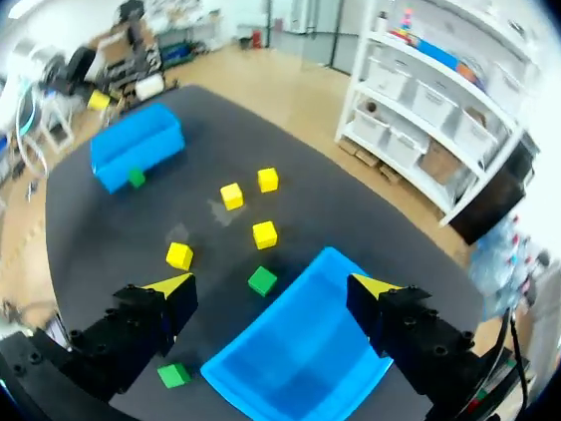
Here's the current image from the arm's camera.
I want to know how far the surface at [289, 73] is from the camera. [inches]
About 94.3 in from the camera.
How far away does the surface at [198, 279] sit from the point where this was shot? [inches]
Depth: 11.8 in.
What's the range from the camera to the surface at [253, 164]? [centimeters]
Looks like 44.0 cm.
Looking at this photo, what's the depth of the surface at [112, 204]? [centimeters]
The camera is 35.7 cm from the surface at [112, 204].
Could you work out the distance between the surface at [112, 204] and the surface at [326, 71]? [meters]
Somewhere around 3.198 m.
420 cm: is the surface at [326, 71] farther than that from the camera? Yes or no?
No.
